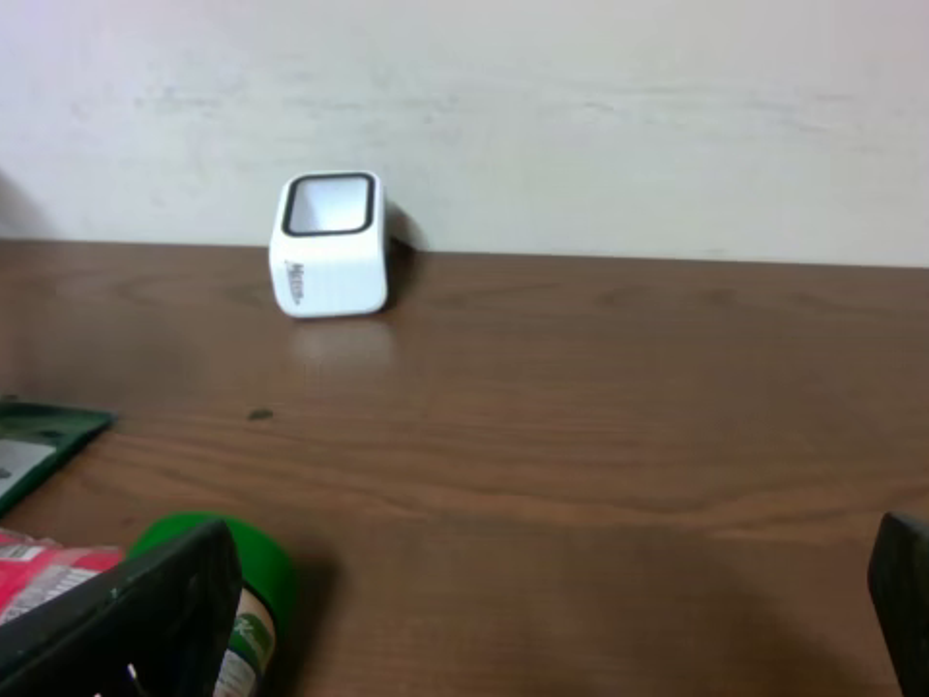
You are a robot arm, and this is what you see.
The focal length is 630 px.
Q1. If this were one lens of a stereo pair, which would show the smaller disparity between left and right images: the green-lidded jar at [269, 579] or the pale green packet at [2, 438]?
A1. the pale green packet

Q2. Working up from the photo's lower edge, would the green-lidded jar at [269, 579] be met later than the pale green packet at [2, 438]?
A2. no

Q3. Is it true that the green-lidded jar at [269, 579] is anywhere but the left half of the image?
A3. no

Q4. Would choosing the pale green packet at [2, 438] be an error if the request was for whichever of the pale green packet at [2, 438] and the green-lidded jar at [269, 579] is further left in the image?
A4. no

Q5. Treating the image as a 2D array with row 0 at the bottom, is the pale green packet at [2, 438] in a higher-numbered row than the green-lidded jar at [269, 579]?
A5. yes

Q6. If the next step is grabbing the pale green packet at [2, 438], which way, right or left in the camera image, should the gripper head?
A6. left

